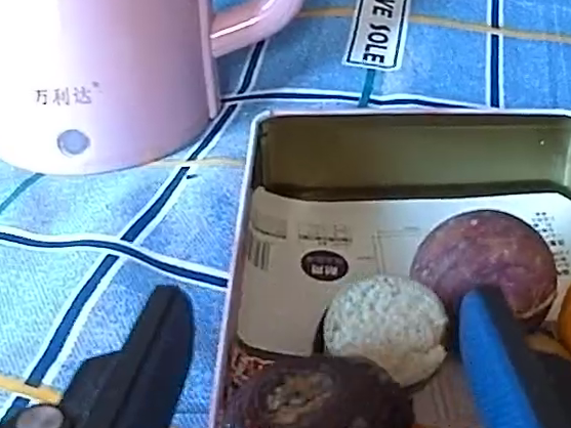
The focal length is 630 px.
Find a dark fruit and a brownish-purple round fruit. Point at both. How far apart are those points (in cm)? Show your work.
Dark fruit: at (317, 423), depth: about 12.0 cm
Brownish-purple round fruit: at (482, 247), depth: about 18.9 cm
Difference in the image plane: about 5.6 cm
Depth difference = 18.9 - 12.0 = 6.9 cm
Straight-line distance = sqrt(difference in the image plane^2 + depth difference^2) = sqrt(5.6^2 + 6.9^2) = 8.9 cm
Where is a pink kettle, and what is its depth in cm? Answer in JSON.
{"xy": [99, 39], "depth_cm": 28.4}
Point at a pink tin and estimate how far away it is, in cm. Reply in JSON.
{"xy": [339, 197], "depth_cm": 28.3}
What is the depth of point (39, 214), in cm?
26.9
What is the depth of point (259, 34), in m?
0.344
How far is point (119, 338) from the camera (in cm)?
19.9
